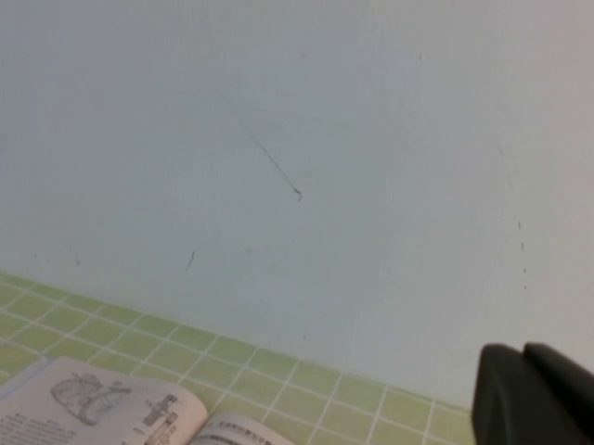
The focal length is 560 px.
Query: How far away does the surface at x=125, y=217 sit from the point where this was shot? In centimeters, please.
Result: 56.5 cm.
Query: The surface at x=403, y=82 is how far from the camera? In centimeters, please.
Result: 41.6 cm.
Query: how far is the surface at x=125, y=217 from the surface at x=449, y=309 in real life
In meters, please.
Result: 0.323 m.
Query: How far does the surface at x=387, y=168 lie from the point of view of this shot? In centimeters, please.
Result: 44.9 cm.
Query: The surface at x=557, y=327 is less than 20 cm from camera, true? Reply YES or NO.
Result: NO.
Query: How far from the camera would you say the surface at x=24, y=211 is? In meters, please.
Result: 0.612 m.
